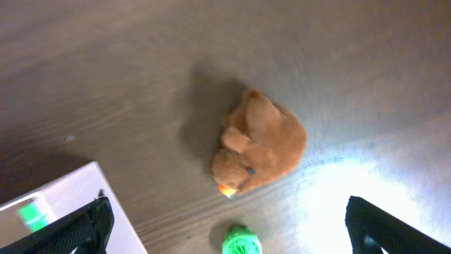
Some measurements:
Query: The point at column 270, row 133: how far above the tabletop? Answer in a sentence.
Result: Its height is 78mm.
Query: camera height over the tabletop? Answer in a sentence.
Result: It's 293mm up.
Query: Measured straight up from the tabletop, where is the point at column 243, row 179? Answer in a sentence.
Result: Its height is 62mm.
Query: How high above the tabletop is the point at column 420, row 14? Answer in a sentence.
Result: Its height is 0mm.
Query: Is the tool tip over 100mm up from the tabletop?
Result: yes
